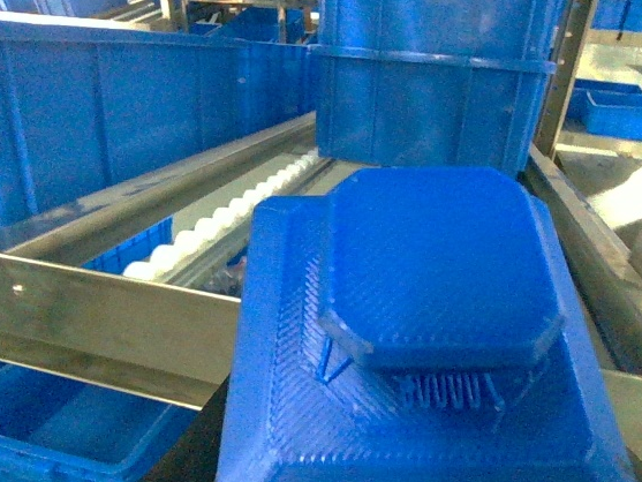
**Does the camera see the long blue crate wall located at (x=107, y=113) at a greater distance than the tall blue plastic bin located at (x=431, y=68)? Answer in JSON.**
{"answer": false}

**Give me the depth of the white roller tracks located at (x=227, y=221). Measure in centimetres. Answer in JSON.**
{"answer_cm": 49.9}

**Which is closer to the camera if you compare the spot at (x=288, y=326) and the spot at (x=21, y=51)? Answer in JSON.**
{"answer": "spot at (x=288, y=326)"}

